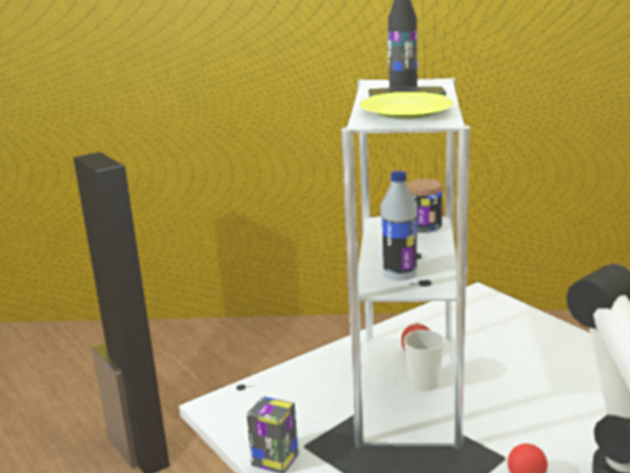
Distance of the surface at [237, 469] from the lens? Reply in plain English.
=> The distance from the camera to the surface at [237, 469] is 151 cm.
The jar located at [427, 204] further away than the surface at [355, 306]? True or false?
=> True.
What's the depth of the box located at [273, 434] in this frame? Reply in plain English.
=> From where the picture was taken, the box located at [273, 434] is about 144 cm away.
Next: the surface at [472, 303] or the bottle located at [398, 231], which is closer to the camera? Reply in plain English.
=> The surface at [472, 303] and the bottle located at [398, 231] differ in depth, and the closer of them is the bottle located at [398, 231].
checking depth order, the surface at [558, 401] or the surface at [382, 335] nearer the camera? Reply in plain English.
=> Of the surface at [558, 401] and the surface at [382, 335], nearest the camera position is the surface at [558, 401].
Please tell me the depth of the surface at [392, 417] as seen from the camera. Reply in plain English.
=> The z-distance from the camera to the surface at [392, 417] is 159 cm.
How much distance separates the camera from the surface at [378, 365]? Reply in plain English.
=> The depth of the surface at [378, 365] is 178 cm.
